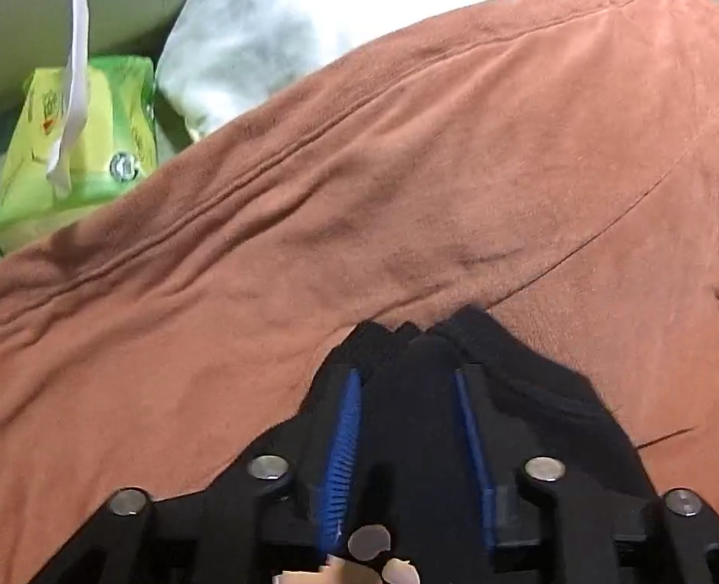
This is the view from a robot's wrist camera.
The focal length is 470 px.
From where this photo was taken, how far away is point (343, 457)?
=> ~8.5 centimetres.
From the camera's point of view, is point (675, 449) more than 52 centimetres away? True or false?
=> False.
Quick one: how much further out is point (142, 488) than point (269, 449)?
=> ~8.9 centimetres.
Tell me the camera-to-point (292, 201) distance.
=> ~21.0 centimetres.
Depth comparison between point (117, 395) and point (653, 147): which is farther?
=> Point (653, 147).
